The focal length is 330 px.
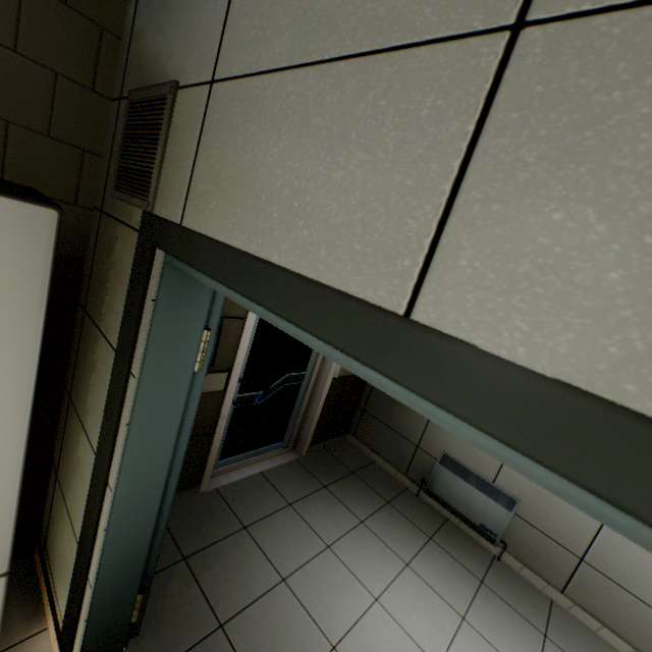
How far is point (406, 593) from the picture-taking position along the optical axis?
99.4 inches

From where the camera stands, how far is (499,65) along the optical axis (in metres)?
0.44

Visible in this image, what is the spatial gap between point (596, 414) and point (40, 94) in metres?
2.04

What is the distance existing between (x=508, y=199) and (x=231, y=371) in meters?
2.38

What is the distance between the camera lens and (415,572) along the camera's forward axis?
274cm

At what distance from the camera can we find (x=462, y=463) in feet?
11.4

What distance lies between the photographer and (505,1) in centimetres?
43

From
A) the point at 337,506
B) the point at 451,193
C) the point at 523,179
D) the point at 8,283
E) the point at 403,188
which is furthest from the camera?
the point at 337,506

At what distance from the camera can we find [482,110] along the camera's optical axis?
45cm

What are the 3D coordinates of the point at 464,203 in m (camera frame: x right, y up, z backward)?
(0.19, 0.17, -0.46)

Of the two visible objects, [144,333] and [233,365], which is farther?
[233,365]

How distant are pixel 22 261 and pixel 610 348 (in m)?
1.43

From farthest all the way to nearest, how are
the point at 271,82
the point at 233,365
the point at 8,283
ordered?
the point at 233,365, the point at 8,283, the point at 271,82

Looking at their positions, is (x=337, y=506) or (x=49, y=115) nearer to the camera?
(x=49, y=115)

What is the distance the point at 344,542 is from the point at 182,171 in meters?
3.00

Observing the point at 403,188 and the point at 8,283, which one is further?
the point at 8,283

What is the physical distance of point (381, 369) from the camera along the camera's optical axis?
1.69 feet

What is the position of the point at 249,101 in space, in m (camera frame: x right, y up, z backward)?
(-0.19, 0.55, -0.80)

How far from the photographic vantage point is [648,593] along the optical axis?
2.55 metres

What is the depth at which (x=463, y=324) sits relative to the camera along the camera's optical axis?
17.8 inches

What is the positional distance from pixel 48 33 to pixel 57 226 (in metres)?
0.90

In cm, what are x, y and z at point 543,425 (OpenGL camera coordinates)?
(25, -11, -38)

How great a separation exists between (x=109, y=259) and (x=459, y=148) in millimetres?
1477
